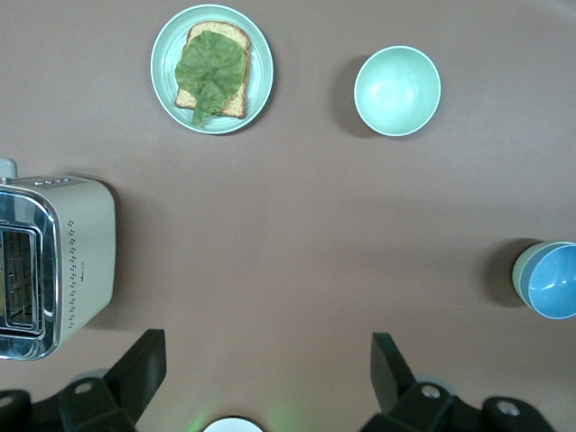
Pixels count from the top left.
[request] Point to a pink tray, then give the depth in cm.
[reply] pink tray not found
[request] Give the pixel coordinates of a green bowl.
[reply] (520, 275)
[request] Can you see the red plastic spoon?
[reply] no
